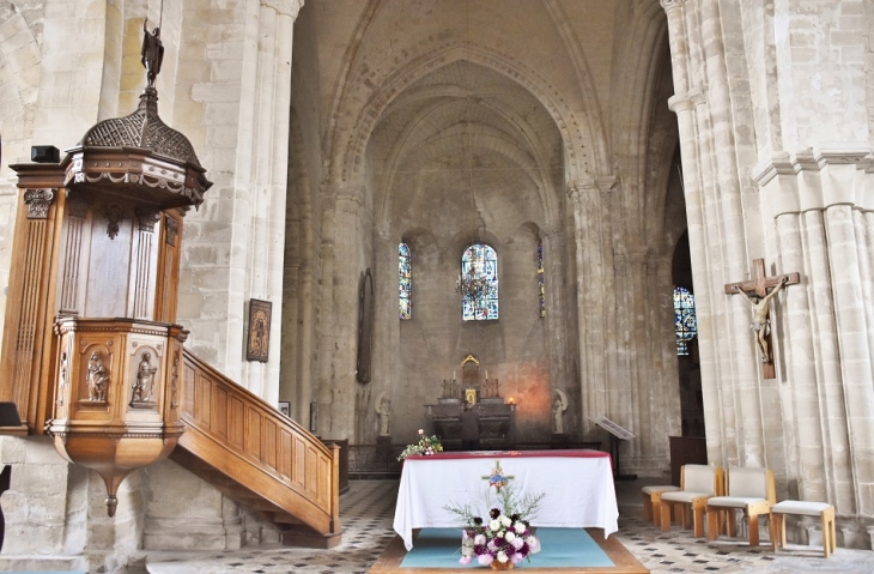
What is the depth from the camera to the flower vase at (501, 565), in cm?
589.5
